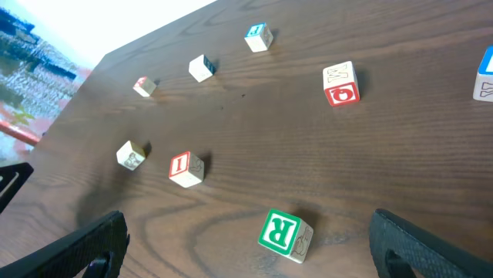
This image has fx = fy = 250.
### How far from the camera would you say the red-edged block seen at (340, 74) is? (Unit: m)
It's roughly 0.251 meters from the lens.

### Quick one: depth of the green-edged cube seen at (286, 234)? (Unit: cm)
The depth is 19.2 centimeters.

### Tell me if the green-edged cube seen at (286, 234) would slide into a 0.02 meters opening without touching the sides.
no

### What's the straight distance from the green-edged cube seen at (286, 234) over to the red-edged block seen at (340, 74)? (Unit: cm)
Looks like 16.3 centimeters.

